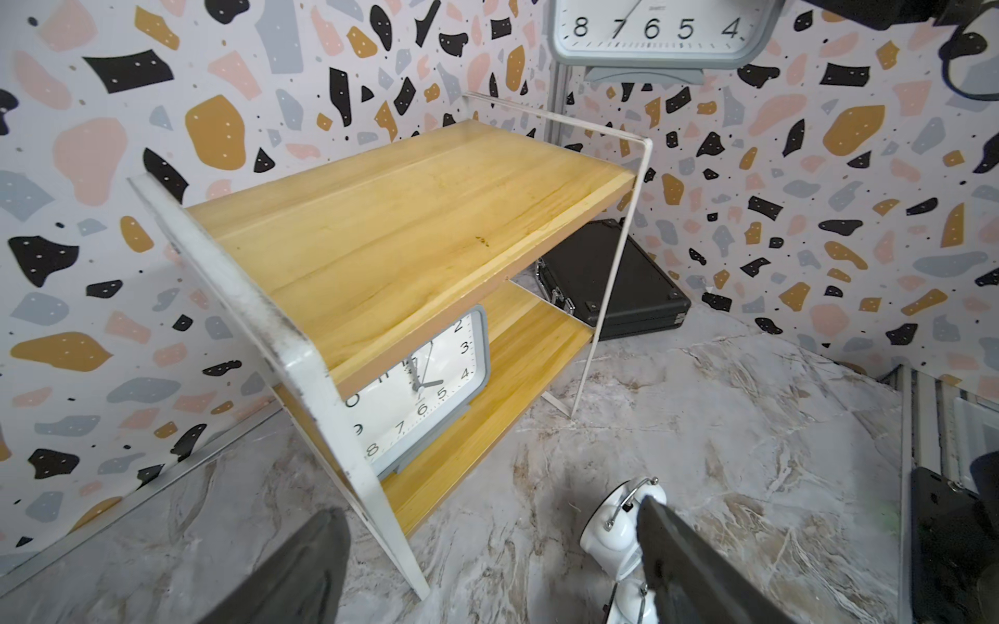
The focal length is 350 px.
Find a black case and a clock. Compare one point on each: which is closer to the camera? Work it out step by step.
Black case: pixel (650, 306), depth ≈ 59.1 cm
Clock: pixel (684, 35), depth ≈ 24.3 cm
Comparison: 24.3 < 59.1
Answer: clock
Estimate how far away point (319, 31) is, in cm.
38.3
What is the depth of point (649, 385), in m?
0.553
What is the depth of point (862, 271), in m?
0.567
